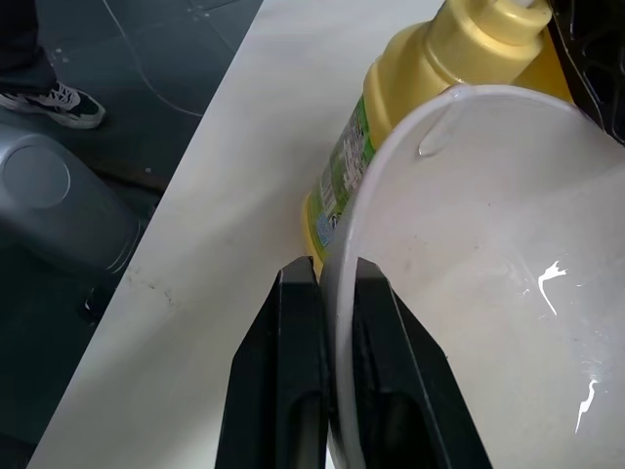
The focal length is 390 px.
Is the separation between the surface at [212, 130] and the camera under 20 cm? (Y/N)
N
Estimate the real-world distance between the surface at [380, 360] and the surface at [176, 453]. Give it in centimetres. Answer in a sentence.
The surface at [380, 360] and the surface at [176, 453] are 18.2 cm apart.
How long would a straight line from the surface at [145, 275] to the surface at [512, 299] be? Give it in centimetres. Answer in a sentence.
In the real scene, the surface at [145, 275] and the surface at [512, 299] are separated by 19.0 cm, point to point.
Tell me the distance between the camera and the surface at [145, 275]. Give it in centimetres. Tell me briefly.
The surface at [145, 275] is at a depth of 22.6 cm.
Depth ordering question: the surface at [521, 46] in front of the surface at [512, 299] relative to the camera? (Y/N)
Y
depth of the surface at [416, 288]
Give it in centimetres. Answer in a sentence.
The photo places the surface at [416, 288] at a depth of 13.7 cm.
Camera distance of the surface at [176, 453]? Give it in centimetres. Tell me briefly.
The surface at [176, 453] is at a depth of 19.6 cm.
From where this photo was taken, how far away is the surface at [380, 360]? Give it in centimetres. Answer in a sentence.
From the lens, the surface at [380, 360] is about 6.1 cm away.
